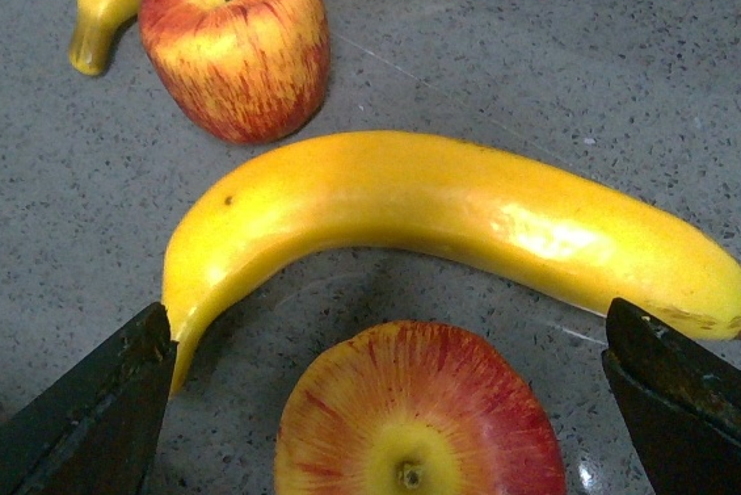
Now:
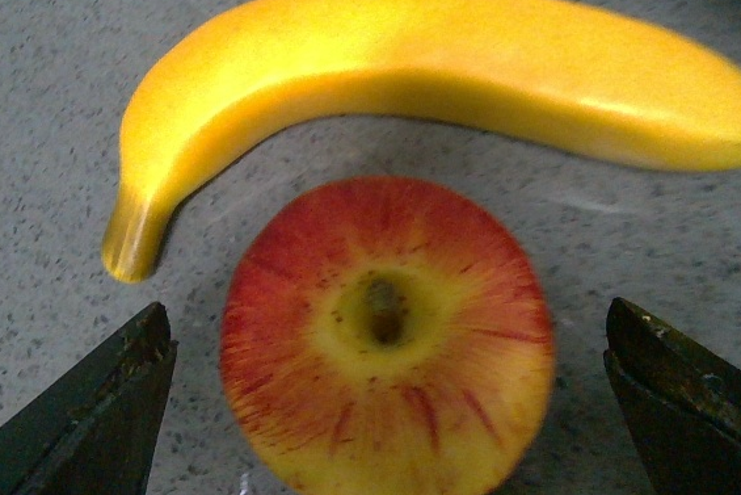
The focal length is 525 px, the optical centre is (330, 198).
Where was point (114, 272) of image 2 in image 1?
[78, 64]
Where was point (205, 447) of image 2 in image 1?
[147, 157]
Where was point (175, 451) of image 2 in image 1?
[127, 163]
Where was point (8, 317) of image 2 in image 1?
[6, 116]
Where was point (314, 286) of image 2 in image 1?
out of view
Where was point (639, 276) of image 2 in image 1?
[410, 19]
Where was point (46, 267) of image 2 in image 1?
[30, 83]
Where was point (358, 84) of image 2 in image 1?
out of view
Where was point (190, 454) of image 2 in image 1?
[138, 162]
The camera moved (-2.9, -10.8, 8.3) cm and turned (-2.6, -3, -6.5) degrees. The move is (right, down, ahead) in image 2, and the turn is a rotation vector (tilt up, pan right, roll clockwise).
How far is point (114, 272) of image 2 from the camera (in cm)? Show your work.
In image 1: (78, 64)
Lens distortion: small
Without the rotation = (78, 64) rotated by (2.6, 3, 6.5) degrees = (126, 16)
Parallax in y = 16 - 272 = -256 px
Pixels from centre = 16 - 198 = -182 px
Depth = (focal length × move down - pixels from centre × move ahead) / parallax = (525 × (-10.8) - (-182) × 8.3) / (-256) = (-5670 - (-1510.6)) / (-256) = -4159.4 / (-256) = 16.2 cm
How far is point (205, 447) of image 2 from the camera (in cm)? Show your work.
In image 1: (147, 157)
Lens distortion: small
Without the rotation = (147, 157) rotated by (2.6, 3, 6.5) degrees = (183, 115)
Parallax in y = 115 - 447 = -332 px
Pixels from centre = 115 - 198 = -83 px
Depth = (focal length × move down - pixels from centre × move ahead) / parallax = (525 × (-10.8) - (-83) × 8.3) / (-332) = (-5670 - (-688.9)) / (-332) = -4981.1 / (-332) = 15.0 cm
